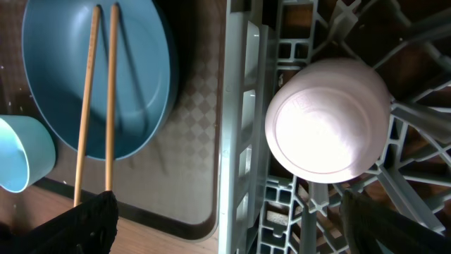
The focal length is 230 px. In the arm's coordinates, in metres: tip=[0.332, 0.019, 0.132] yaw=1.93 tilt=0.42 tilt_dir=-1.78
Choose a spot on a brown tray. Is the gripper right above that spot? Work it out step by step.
Brown tray: pixel (165, 182)
Spot straight below the gripper: (267, 143)
Error right in the picture ≈ -0.132 m
Error up in the picture ≈ -0.075 m
Picture right, in the arm's axes = (cos(yaw), sin(yaw)) = (cos(1.93), sin(1.93)) = (-0.352, 0.936)
Picture up, in the arm's axes = (-sin(yaw), cos(yaw)) = (-0.936, -0.352)
Move = error right × picture right + error up × picture up = -0.132 × (-0.352, 0.936) + (-0.075) × (-0.936, -0.352) = (0.117, -0.097) m
Target = tip + move = (0.332, 0.019) + (0.117, -0.097) = (0.449, -0.078) m
Length of the move = √(0.117² + (-0.097)²) = 0.152 m
Lined up (within 0.02 m)? 0.152 ≥ 0.02, so no
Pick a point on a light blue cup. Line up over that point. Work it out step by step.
Light blue cup: pixel (27, 147)
Spot straight below the gripper: (267, 143)
Error right in the picture ≈ -0.325 m
Error up in the picture ≈ -0.040 m
Picture right, in the arm's axes = (cos(yaw), sin(yaw)) = (cos(1.93), sin(1.93)) = (-0.352, 0.936)
Picture up, in the arm's axes = (-sin(yaw), cos(yaw)) = (-0.936, -0.352)
Move = error right × picture right + error up × picture up = -0.325 × (-0.352, 0.936) + (-0.040) × (-0.936, -0.352) = (0.152, -0.290) m
Target = tip + move = (0.332, 0.019) + (0.152, -0.290) = (0.484, -0.271) m
Length of the move = √(0.152² + (-0.290)²) = 0.327 m
Lined up before moving (within 0.02 m)? 0.327 ≥ 0.02, so no
